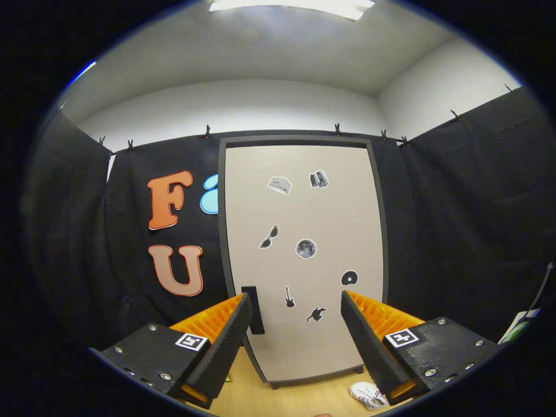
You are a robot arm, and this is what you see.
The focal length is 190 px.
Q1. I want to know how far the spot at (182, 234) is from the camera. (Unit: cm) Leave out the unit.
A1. 88.6

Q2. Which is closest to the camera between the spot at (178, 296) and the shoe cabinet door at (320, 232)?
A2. shoe cabinet door at (320, 232)

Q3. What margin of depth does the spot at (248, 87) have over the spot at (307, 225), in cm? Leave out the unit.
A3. 105.7

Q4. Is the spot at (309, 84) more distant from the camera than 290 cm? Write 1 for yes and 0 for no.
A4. 0

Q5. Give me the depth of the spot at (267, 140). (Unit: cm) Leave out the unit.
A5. 42.4

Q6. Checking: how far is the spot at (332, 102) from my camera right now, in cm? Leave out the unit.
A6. 156.6

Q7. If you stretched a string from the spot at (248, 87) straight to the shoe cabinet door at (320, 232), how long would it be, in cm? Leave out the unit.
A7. 179.3

